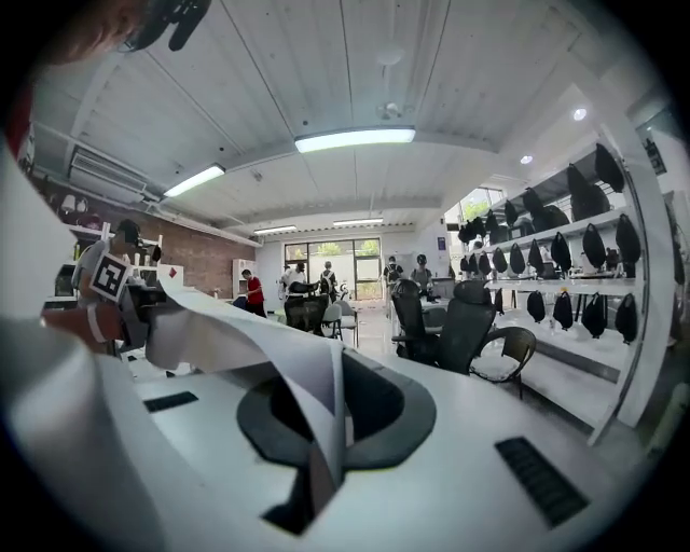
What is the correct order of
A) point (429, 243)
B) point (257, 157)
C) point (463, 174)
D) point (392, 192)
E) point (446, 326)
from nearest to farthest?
point (446, 326) < point (257, 157) < point (463, 174) < point (392, 192) < point (429, 243)

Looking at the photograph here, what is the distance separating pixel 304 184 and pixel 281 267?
114.22 inches

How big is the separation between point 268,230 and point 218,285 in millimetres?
2121

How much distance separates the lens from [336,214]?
349.6 cm

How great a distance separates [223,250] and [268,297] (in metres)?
1.978

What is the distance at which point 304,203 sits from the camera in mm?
3306

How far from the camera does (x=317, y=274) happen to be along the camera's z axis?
4812mm

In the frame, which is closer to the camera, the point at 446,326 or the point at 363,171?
the point at 446,326

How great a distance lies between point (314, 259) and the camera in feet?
15.756

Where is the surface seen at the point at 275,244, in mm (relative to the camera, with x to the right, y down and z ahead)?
(-2152, -807, 4853)

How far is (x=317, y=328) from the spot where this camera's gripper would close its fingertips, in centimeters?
175.1

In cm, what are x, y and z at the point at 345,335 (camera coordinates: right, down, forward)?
(3.1, 128.1, 301.5)

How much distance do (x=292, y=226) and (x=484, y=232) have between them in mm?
3796

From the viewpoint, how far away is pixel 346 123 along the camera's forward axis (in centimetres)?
143.0

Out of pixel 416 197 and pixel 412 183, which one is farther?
pixel 416 197

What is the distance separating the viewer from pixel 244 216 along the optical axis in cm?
361.6

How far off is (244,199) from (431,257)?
508.1 cm

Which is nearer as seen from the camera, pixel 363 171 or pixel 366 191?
pixel 363 171

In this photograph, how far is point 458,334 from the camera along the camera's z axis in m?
0.956

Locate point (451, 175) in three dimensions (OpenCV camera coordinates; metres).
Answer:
(1.828, -1.615, 2.243)

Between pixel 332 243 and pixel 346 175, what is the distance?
8.093 feet

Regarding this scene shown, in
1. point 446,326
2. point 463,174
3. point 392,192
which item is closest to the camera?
point 446,326

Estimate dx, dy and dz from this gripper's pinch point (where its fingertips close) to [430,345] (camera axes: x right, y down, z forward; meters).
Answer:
(0.764, 0.608, 1.137)

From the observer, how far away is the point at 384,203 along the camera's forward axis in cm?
330.4

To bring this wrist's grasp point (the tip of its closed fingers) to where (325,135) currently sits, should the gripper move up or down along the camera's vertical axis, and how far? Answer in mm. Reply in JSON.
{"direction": "up", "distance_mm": 1296}

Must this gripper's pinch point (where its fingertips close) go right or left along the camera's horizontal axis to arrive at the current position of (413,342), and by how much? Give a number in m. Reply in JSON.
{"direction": "right", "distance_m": 0.600}

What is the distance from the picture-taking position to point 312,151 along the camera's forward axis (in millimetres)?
1854
